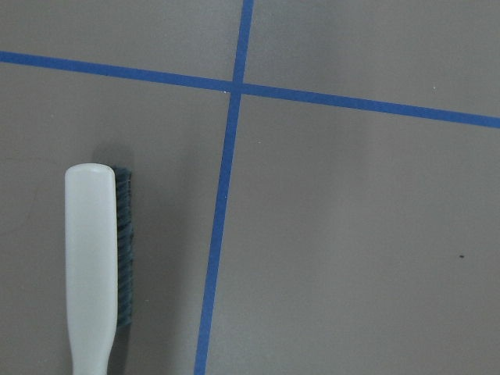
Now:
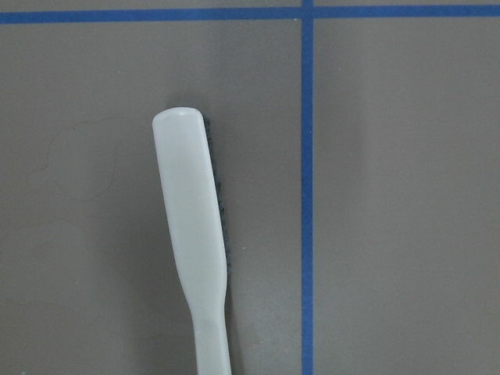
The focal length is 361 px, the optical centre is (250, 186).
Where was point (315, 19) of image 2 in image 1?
[242, 95]
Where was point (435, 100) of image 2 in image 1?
[343, 183]
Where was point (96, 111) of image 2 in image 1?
[23, 149]
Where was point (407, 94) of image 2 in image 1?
[318, 174]
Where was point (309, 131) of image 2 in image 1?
[224, 196]
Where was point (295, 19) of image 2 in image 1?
[225, 92]
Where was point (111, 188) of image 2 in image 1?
[25, 225]
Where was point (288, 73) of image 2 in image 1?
[212, 140]
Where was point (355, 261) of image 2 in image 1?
[252, 325]
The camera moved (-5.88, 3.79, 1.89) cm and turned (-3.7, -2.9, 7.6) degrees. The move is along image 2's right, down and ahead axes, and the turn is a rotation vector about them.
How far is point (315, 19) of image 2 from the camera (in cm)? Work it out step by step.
In image 1: (242, 95)
Lens distortion: small
Without the rotation = (242, 95) rotated by (3.7, 2.9, -7.6) degrees = (247, 71)
Disparity in x = 247 - 315 = -68 px
Pixels from centre = 247 - 250 = -3 px
Depth = (focal length · move right - pixels from centre · move ahead) / disparity = (361 · (-5.88) - (-3) · 1.89) / (-68) = (-2122.68 - (-5.67)) / (-68) = -2117.01 / (-68) = 31.1 cm
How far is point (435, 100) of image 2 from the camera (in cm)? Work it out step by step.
In image 1: (343, 183)
Lens distortion: small
Without the rotation = (343, 183) rotated by (3.7, 2.9, -7.6) degrees = (360, 146)
Disparity in x = 360 - 435 = -75 px
Pixels from centre = 360 - 250 = 110 px
Depth = (focal length · move right - pixels from centre · move ahead) / disparity = (361 · (-5.88) - 110 · 1.89) / (-75) = (-2122.68 - 207.9) / (-75) = -2330.58 / (-75) = 31.1 cm
